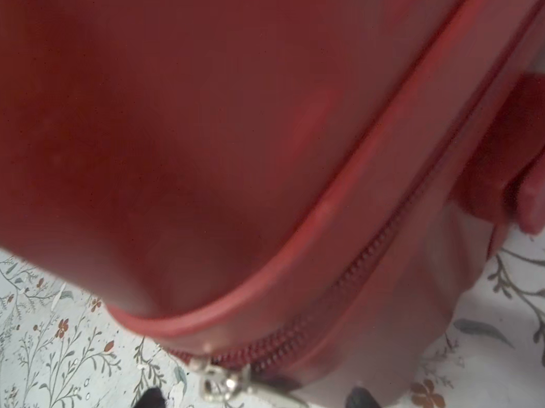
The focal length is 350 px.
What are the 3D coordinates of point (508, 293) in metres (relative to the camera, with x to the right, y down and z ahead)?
(0.114, 0.041, 0.173)

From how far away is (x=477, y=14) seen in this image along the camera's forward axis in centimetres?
6.6

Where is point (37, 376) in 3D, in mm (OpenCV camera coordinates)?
(-224, 153, 315)

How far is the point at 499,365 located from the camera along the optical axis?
0.160 metres

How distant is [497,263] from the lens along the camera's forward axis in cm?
18.2

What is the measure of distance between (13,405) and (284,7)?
0.413m

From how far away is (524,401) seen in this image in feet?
0.494

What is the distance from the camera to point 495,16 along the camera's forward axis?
7.0 centimetres

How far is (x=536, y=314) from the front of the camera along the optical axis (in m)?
0.164

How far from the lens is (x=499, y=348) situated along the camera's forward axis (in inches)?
6.44

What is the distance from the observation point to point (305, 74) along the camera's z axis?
0.054 m

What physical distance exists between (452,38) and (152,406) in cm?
9.8

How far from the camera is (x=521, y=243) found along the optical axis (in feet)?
0.595

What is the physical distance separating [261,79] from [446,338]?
17.2 centimetres

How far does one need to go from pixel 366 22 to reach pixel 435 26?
0.018 m

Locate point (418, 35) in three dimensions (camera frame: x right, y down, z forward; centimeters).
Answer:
(2.6, -2.8, 6.3)
